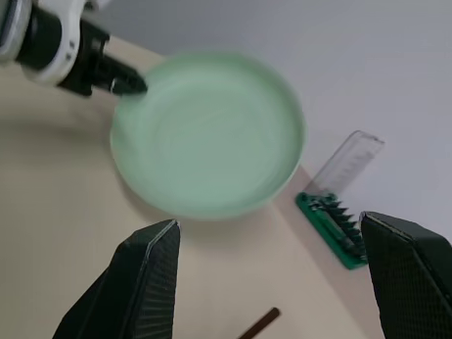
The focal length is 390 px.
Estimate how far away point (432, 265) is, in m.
0.069
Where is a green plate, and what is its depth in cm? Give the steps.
Location: (207, 146)
Edges: (111, 137), (305, 137)
Apparent size = 305 - 111 = 194 px
Actual size ≈ 20.0 cm
Distance from the camera = focal length · actual size / apparent size = 390 · 20.0 / 194 = 40.2 cm
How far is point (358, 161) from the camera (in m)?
0.696
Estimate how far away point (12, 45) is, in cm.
26.9
